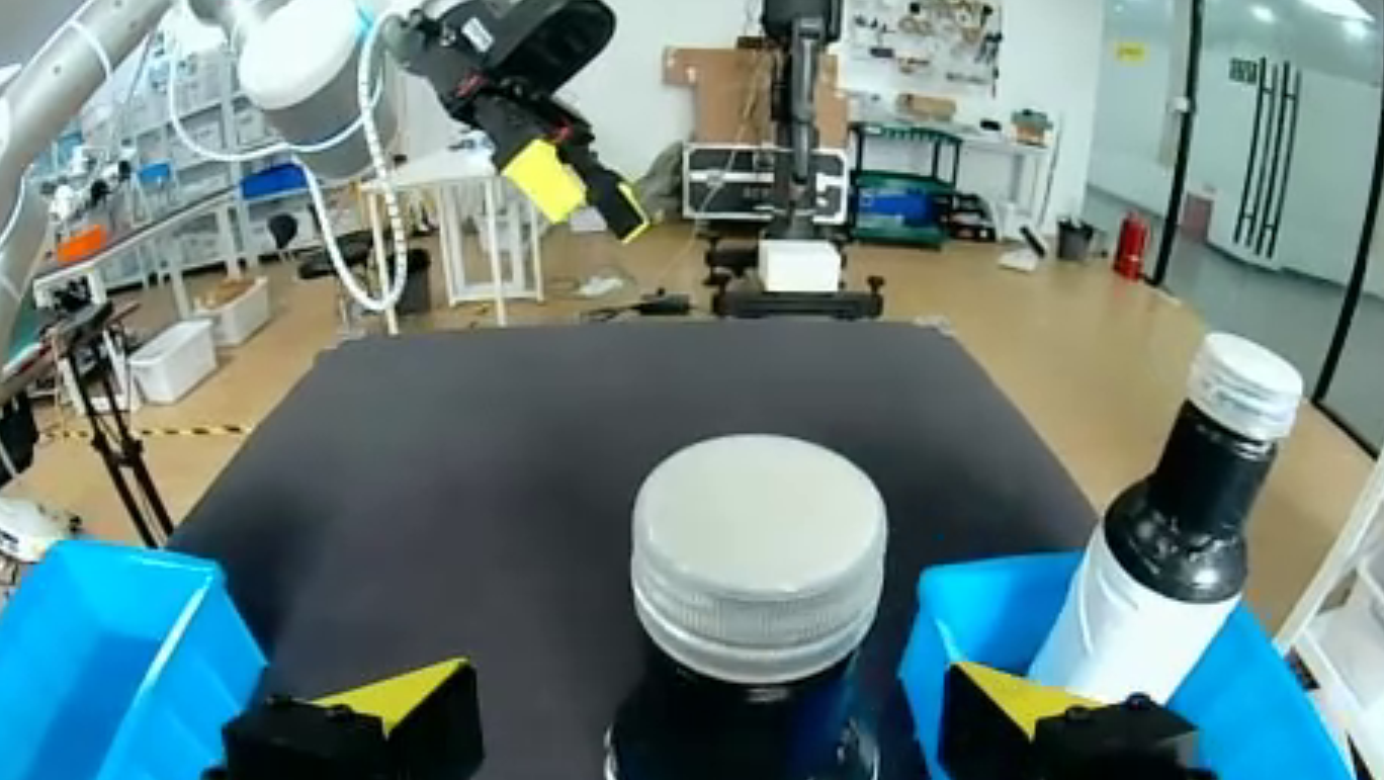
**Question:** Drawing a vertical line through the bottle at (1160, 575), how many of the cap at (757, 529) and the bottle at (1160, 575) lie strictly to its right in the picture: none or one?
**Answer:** none

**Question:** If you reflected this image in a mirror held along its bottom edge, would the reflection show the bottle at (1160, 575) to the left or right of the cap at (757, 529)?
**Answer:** right

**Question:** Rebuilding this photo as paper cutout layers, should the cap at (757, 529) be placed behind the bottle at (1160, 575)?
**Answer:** no

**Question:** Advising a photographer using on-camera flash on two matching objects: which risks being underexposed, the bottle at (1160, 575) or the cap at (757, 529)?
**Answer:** the bottle

